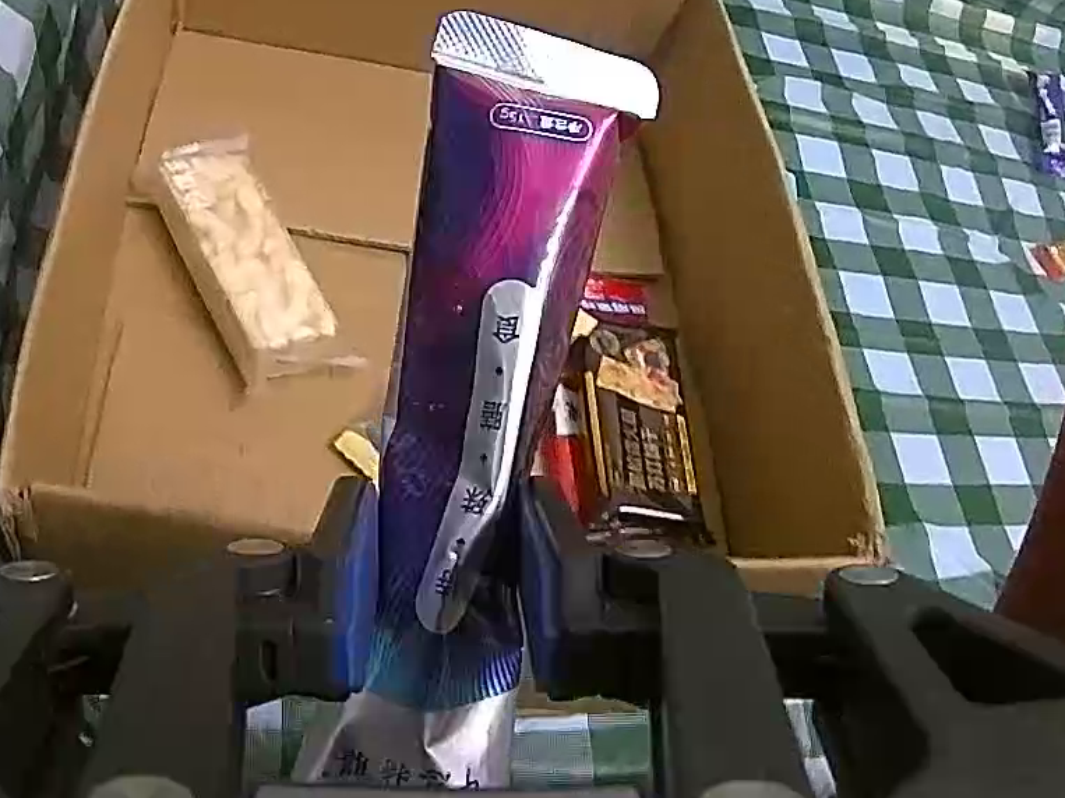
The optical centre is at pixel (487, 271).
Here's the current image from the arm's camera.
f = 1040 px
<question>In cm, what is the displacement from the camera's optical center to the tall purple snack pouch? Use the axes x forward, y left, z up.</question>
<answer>[15.4, -0.8, -0.7]</answer>
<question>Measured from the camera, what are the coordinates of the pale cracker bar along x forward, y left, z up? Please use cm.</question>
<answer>[42.2, 8.5, -0.5]</answer>
